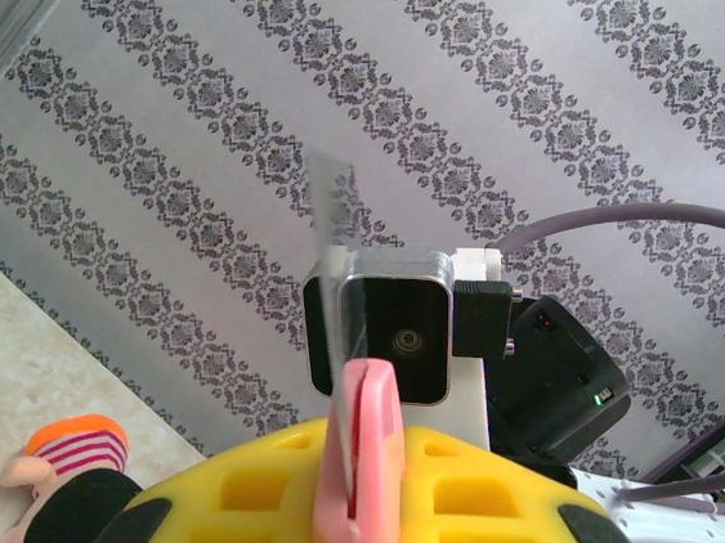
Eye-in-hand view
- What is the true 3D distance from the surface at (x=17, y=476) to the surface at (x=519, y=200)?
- The distance is about 23.0 inches.
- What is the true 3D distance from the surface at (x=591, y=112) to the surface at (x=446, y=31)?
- The distance is about 7.8 inches.
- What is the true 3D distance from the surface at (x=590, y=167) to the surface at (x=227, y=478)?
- The distance is about 25.1 inches.
